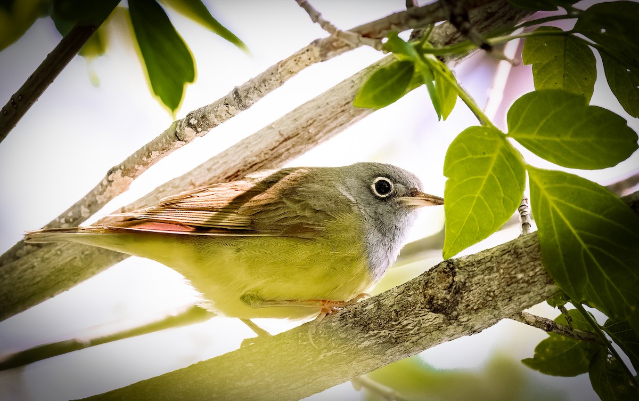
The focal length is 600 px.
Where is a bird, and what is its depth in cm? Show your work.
Position in the image: (273, 238)
Opposite edges: (27, 241), (443, 203)
Apparent size = sqrt((443 - 27)^2 + (241 - 203)^2) = 418 px
Real size ≈ 14.3 cm
Distance = focal length * real size / apparent size = 600 * 14.3 / 418 = 20.5 cm
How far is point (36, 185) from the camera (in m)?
0.214
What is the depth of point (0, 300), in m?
0.222
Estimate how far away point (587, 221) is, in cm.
13.8
